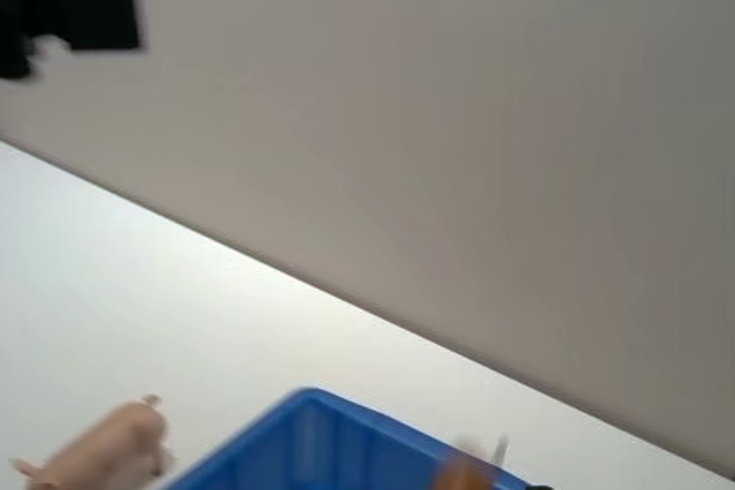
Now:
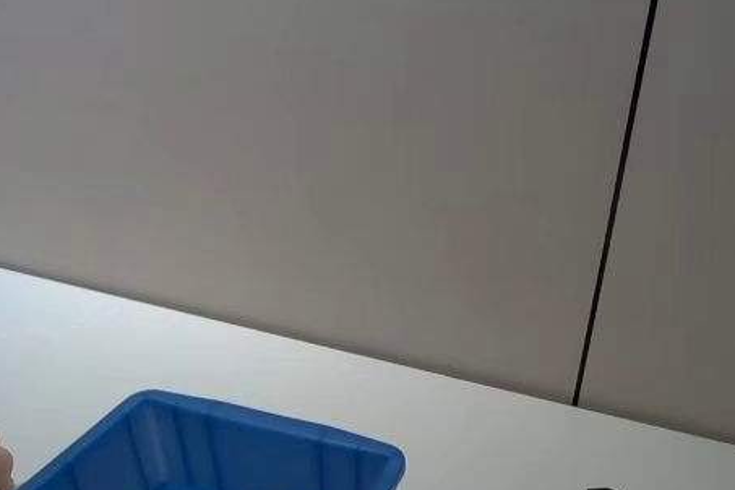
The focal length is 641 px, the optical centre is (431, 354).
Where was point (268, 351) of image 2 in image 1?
[418, 354]
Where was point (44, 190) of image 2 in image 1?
[226, 150]
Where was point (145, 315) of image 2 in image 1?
[299, 292]
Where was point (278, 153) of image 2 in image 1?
[473, 154]
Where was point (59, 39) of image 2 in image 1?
[274, 5]
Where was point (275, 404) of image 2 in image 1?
[420, 415]
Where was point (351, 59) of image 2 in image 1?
[579, 68]
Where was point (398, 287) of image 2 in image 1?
[569, 317]
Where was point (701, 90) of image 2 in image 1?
out of view
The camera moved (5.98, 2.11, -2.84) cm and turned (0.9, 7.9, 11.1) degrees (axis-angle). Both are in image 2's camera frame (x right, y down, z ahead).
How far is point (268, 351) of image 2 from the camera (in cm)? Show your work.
Match in image 1: (418, 354)
Lens distortion: small
Without the rotation = (418, 354) rotated by (-0.9, -7.9, -11.1) degrees = (331, 375)
Parallax in x = 331 - 268 = 63 px
Pixels from centre = 331 - 431 = -100 px
Depth = (focal length × move right - pixels from centre × move ahead) / parallax = (641 × 5.98 - (-100) × (-2.84)) / 63 = (3833.18 - 284) / 63 = 3549.18 / 63 = 56.3 cm
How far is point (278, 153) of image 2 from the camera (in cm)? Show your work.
Match in image 1: (473, 154)
Lens distortion: small
Without the rotation = (473, 154) rotated by (-0.9, -7.9, -11.1) degrees = (347, 168)
Parallax in x = 347 - 278 = 69 px
Pixels from centre = 347 - 431 = -84 px
Depth = (focal length × move right - pixels from centre × move ahead) / parallax = (641 × 5.98 - (-84) × (-2.84)) / 69 = (3833.18 - 238.56) / 69 = 3594.62 / 69 = 52.1 cm
